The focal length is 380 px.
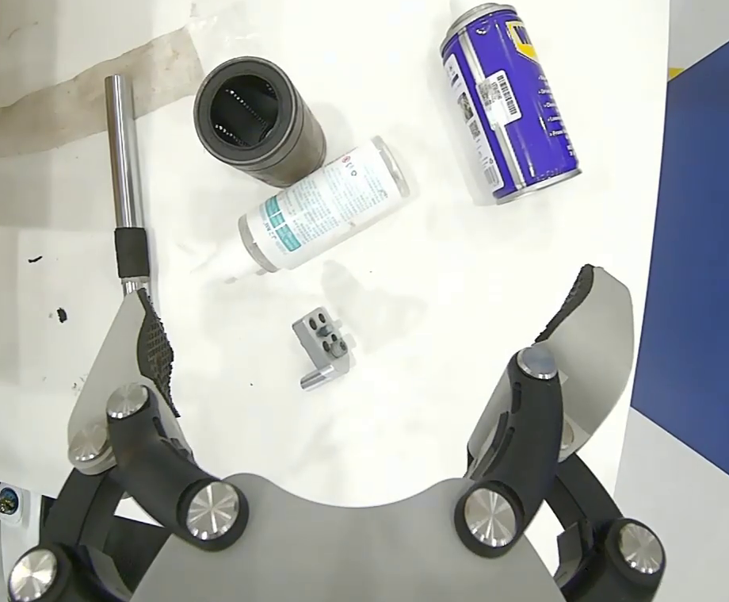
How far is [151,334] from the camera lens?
10.3 cm

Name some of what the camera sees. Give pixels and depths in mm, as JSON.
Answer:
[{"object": "blue spray can", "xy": [511, 101], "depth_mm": 174}, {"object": "dark cylinder", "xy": [257, 121], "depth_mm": 203}, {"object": "metal rod", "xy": [126, 180], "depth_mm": 245}, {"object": "small metal bracket", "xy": [322, 343], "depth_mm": 231}, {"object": "white bottle", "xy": [325, 206], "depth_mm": 200}]

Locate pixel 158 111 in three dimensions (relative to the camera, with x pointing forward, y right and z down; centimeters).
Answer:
(24.4, -14.2, -12.8)

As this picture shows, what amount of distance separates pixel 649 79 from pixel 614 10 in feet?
0.157

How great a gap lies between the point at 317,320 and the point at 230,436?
0.105m

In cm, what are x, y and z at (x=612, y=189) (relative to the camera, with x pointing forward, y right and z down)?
(21.4, 14.7, -6.6)

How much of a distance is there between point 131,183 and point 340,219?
0.153 m

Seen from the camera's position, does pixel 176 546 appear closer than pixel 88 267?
Yes

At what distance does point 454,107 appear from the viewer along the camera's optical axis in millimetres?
219

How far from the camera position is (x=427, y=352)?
243 millimetres

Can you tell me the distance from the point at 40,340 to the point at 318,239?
0.230m

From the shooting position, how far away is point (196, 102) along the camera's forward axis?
6.74 inches

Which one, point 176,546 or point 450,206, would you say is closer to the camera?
point 176,546

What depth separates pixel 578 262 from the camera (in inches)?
8.76

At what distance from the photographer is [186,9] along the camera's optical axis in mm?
231

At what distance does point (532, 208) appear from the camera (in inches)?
8.73

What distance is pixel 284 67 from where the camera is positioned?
0.750ft
